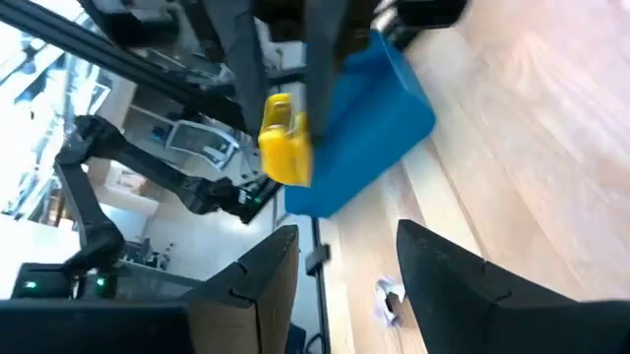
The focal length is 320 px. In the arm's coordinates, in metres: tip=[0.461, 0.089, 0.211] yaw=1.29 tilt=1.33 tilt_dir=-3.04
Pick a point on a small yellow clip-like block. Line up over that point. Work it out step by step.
Small yellow clip-like block: pixel (283, 138)
Where the gripper would land: (623, 342)
Offset right in the image: about 0.007 m, after correcting for the viewing angle (in raw pixels, the point is left of the landing spot)
Offset up in the image: about 0.024 m
Image right, in the arm's axes = (cos(yaw), sin(yaw)) = (cos(1.29), sin(1.29)) = (0.277, 0.961)
Image up, in the arm's axes = (-sin(yaw), cos(yaw)) = (-0.961, 0.277)
Move = offset right * image right + offset up * image up = 0.007 * (0.277, 0.961) + 0.024 * (-0.961, 0.277) = (-0.021, 0.013) m
Goal = tip + move = (0.461, 0.089) + (-0.021, 0.013) = (0.440, 0.102) m
Length of the move = sqrt((-0.021)^2 + 0.013^2) = 0.025 m
Lined up already (within 0.02 m)? 0.025 >= 0.02, so no
